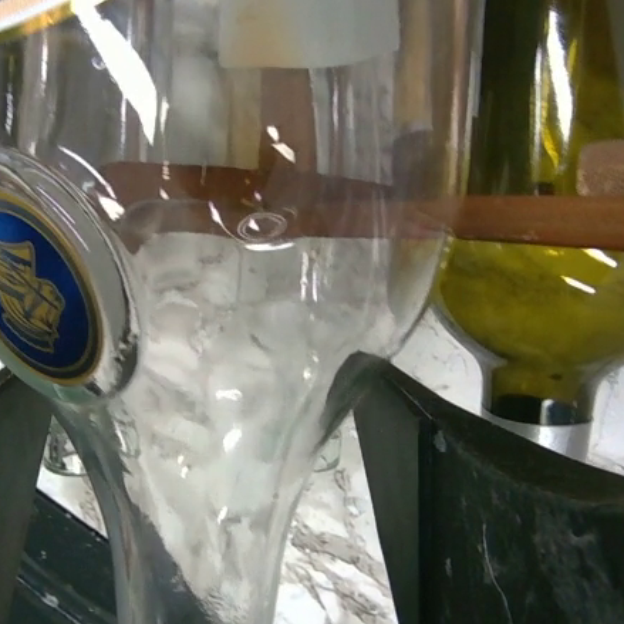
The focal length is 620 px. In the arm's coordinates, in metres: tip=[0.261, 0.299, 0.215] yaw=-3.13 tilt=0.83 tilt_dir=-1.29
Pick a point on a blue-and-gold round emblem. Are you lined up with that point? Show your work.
Blue-and-gold round emblem: pixel (33, 292)
Going straight down, the gripper lands at: (204, 366)
Offset right in the picture ≈ -0.001 m
Offset up in the picture ≈ 0.024 m
Picture right, in the arm's axes = (cos(yaw), sin(yaw)) = (cos(-3.13), sin(-3.13)) = (-1.000, -0.012)
Picture up, in the arm's axes = (-sin(yaw), cos(yaw)) = (0.012, -1.000)
Move = offset right × picture right + offset up × picture up = -0.001 × (-1.000, -0.012) + 0.024 × (0.012, -1.000) = (0.001, -0.024) m
Target = tip + move = (0.261, 0.299) + (0.001, -0.024) = (0.262, 0.275) m
Length of the move = √(0.001² + (-0.024)²) = 0.024 m
Lined up (within 0.02 m)? 0.024 ≥ 0.02, so no
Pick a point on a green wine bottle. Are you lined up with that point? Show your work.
Green wine bottle: pixel (556, 312)
Going straight down, the gripper lands at: (204, 366)
Offset right in the picture ≈ 0.084 m
Offset up in the picture ≈ 0.011 m
Picture right, in the arm's axes = (cos(yaw), sin(yaw)) = (cos(-3.13), sin(-3.13)) = (-1.000, -0.012)
Picture up, in the arm's axes = (-sin(yaw), cos(yaw)) = (0.012, -1.000)
Move = offset right × picture right + offset up × picture up = 0.084 × (-1.000, -0.012) + 0.011 × (0.012, -1.000) = (-0.084, -0.012) m
Target = tip + move = (0.261, 0.299) + (-0.084, -0.012) = (0.177, 0.287) m
Length of the move = √((-0.084)² + (-0.012)²) = 0.085 m
Lined up (within 0.02 m)? 0.085 ≥ 0.02, so no
